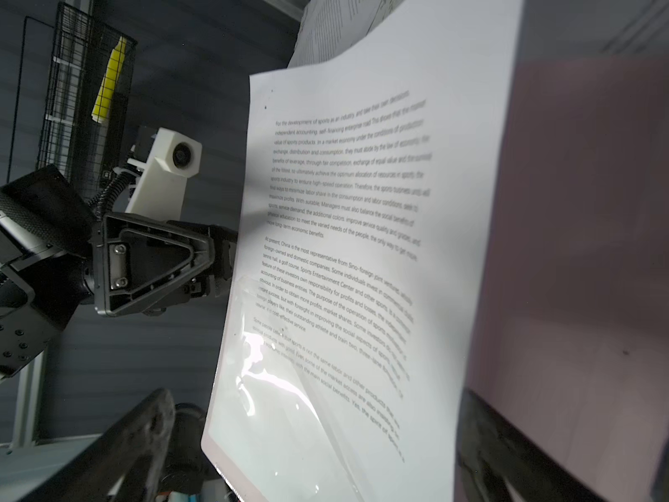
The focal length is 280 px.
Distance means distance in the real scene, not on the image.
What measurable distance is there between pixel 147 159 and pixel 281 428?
22.5 centimetres

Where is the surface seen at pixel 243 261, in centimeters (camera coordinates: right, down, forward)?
(-8.0, 0.8, 24.2)

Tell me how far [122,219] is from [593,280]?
26.5 centimetres

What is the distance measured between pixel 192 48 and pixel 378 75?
585mm

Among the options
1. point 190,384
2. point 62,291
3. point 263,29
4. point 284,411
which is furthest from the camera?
point 190,384

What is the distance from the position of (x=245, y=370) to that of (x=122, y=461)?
178mm

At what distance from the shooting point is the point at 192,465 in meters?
0.38

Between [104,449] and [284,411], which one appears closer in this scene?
[104,449]

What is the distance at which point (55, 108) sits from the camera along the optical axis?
17.51 inches

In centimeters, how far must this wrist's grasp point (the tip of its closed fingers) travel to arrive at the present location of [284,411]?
13.2

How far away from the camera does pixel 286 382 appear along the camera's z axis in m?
0.21

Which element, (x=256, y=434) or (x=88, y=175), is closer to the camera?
(x=256, y=434)

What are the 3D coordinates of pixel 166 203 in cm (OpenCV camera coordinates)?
(-14.5, -3.8, 23.2)

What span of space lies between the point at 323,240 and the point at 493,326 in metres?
0.11

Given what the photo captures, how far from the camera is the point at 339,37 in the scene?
0.40 metres

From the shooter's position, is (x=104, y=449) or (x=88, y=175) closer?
(x=104, y=449)

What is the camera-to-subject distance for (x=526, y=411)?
14.9 centimetres

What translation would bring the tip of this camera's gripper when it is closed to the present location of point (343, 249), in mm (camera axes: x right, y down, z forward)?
(12, -50, 77)

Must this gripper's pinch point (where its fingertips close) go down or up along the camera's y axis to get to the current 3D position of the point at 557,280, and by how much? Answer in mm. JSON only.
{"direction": "up", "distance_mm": 35}

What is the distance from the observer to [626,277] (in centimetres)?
12.6

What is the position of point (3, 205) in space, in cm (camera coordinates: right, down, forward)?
(-25.0, -3.2, 19.4)

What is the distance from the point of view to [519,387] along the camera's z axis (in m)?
0.15

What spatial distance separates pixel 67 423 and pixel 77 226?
64.9 centimetres

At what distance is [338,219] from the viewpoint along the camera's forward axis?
175mm

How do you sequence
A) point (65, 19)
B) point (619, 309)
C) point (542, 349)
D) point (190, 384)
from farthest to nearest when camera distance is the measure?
point (190, 384) → point (65, 19) → point (542, 349) → point (619, 309)

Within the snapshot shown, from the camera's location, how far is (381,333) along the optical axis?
15.5cm

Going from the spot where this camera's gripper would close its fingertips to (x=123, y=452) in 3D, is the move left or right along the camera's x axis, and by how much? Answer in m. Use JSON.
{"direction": "left", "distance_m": 0.044}
